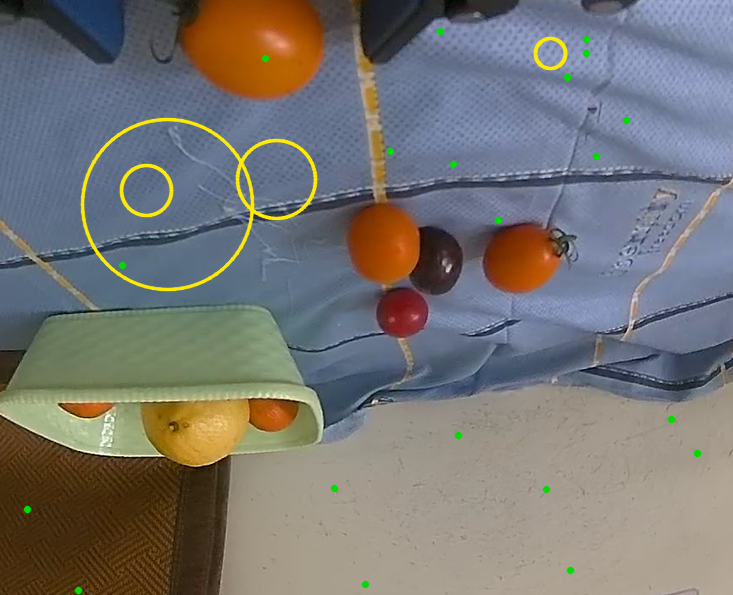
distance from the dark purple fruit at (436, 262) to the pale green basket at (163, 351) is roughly 14 cm
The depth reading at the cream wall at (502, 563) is 43 cm.
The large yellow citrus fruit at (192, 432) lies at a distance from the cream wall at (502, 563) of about 25 cm.
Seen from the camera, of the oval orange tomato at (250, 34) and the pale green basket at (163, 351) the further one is the pale green basket.
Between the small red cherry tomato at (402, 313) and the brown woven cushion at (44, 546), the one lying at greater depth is the brown woven cushion.
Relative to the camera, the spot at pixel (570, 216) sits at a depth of 26 cm.
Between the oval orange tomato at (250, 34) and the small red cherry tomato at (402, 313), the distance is 20 cm.
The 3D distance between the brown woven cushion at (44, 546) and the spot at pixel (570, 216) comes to 47 cm.
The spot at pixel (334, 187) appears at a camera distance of 22 cm.
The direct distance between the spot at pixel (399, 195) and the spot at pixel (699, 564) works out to 39 cm.
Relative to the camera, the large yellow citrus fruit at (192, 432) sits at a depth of 35 cm.
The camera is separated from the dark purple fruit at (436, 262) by 25 cm.
